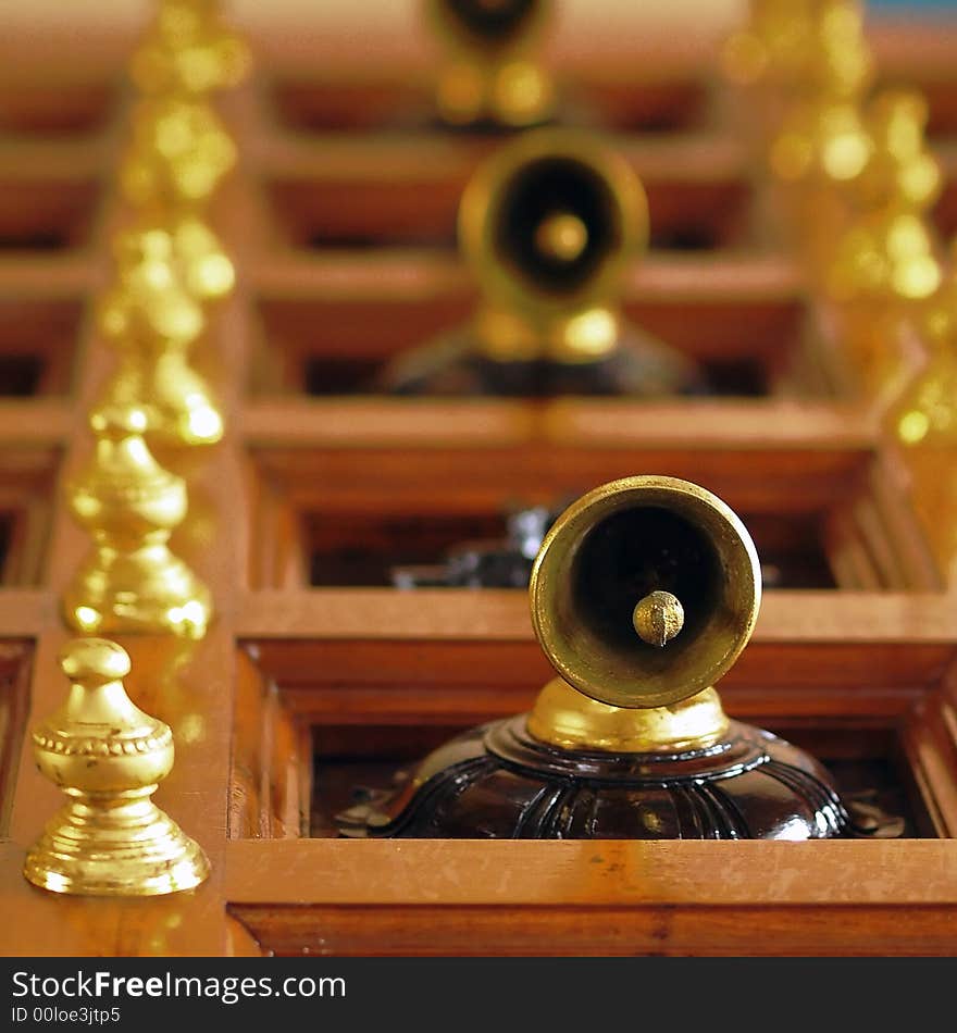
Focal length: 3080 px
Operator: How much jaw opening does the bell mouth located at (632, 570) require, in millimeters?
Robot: 60
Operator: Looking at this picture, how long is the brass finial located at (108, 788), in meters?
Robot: 0.064
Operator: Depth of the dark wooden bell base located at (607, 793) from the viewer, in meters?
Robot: 0.793
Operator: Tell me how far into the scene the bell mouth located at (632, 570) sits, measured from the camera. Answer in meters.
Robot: 0.793
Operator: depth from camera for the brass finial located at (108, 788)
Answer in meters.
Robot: 0.754
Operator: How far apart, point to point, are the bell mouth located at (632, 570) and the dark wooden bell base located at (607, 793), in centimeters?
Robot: 5.8
